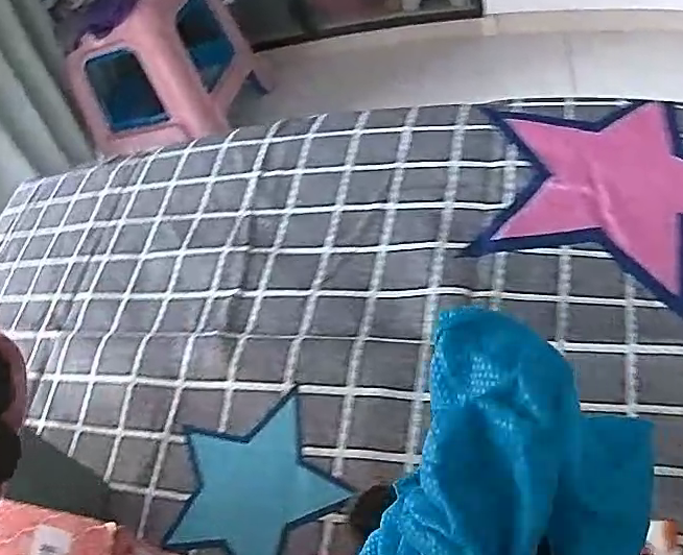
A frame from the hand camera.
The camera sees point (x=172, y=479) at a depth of 0.392 m.
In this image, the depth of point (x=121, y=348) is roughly 0.470 m.
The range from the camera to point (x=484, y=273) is 0.415 m.
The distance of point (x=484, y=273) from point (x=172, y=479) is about 0.243 m.
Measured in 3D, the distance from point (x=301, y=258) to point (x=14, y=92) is 1.128 m.
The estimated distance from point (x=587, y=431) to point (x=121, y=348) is 0.423 m.
